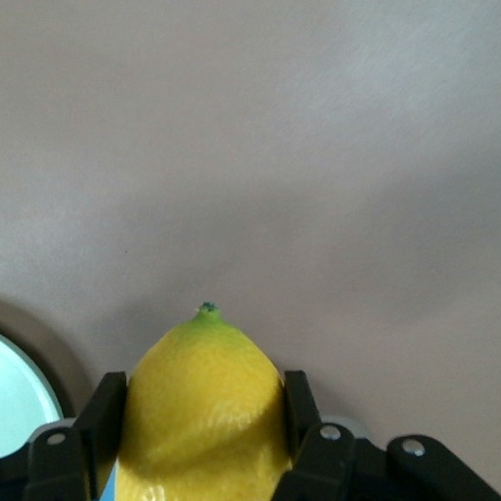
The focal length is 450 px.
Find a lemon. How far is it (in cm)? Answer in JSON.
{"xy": [204, 409], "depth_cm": 13.0}
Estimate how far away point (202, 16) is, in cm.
27.3
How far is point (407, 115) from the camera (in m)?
0.27
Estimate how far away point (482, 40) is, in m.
0.26
